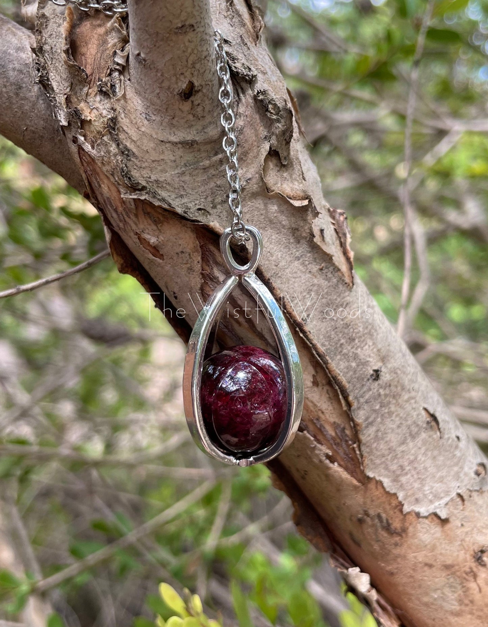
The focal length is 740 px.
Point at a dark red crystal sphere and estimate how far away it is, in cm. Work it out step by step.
Pixel: (243, 397)
Opposite edges: (241, 346), (244, 451)
Size in the image = sqrt((244 - 241)^2 + (451 - 346)^2) = 105 px
Real size ≈ 1.7 cm
Distance from the camera = focal length * real size / size in the image = 740 * 1.7 / 105 = 12.0 cm
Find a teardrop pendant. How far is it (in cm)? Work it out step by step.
Pixel: (241, 377)
Opposite edges: (243, 465), (247, 226)
Size in the image = sqrt((247 - 243)^2 + (465 - 226)^2) = 239 px
Real size ≈ 3.7 cm
Distance from the camera = focal length * real size / size in the image = 740 * 3.7 / 239 = 11.5 cm
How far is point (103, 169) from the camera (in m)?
0.104
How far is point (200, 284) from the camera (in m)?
0.112
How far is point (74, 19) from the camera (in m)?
0.107
